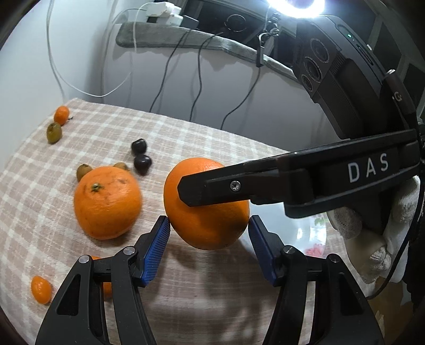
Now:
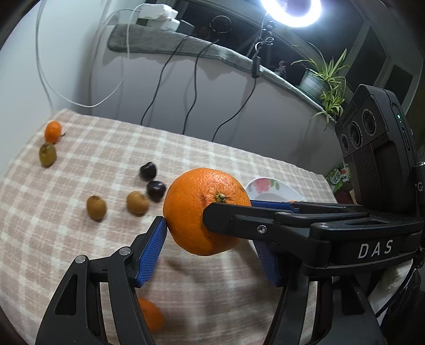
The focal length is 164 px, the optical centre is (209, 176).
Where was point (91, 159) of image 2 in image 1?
[91, 137]
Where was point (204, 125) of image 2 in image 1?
[212, 116]
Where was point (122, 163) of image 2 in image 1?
[117, 141]
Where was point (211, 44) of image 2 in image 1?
[214, 36]
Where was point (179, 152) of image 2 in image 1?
[174, 134]
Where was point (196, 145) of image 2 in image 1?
[194, 129]
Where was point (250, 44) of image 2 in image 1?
[256, 36]
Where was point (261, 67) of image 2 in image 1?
[265, 56]
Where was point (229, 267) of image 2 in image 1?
hidden
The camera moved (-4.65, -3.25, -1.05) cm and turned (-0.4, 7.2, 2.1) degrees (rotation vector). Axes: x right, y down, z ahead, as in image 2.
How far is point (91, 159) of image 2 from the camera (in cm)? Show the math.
In image 1: (91, 137)
Lens distortion: too large to triangulate
Depth ≈ 19.8 cm
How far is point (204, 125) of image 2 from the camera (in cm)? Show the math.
In image 1: (212, 116)
Lens distortion: small
Without the rotation = (212, 116) rotated by (0.4, -7.2, -2.1) degrees = (189, 115)
Disparity in x = 189 - 204 = -15 px
Pixels from centre = 189 - 209 = -20 px
Depth = (focal length * move right - pixels from centre * move ahead) / disparity = (164 * (-4.65) - (-20) * (-1.05)) / (-15) = (-762.6 - 21) / (-15) = -783.6 / (-15) = 52.2 cm
